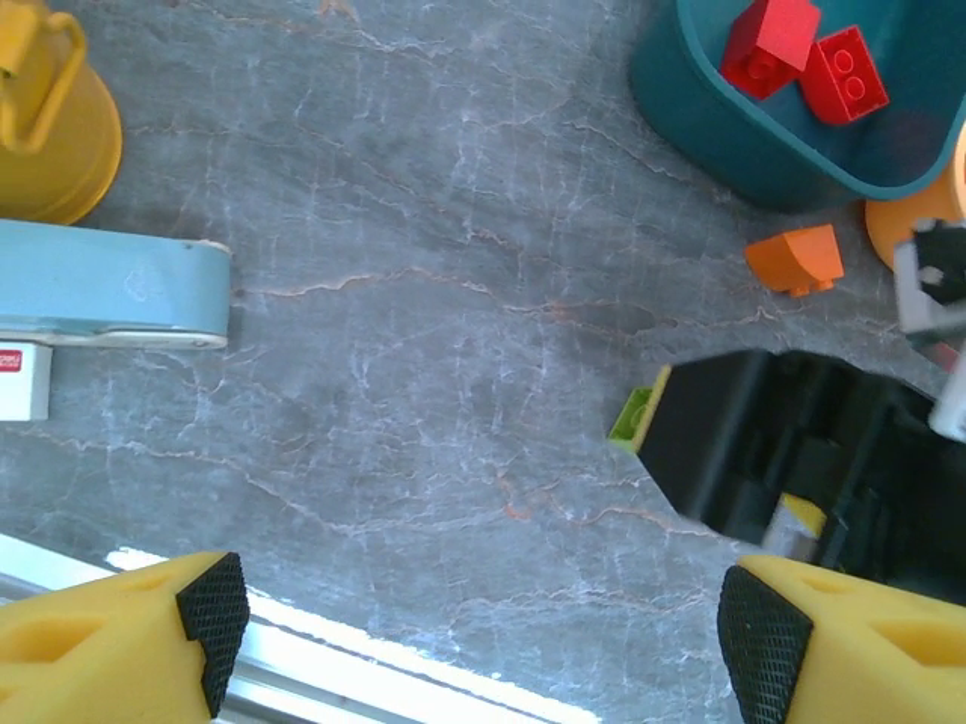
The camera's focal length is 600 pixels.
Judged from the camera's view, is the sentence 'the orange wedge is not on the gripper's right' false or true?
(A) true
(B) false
(B)
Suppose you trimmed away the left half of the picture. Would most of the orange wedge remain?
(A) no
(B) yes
(B)
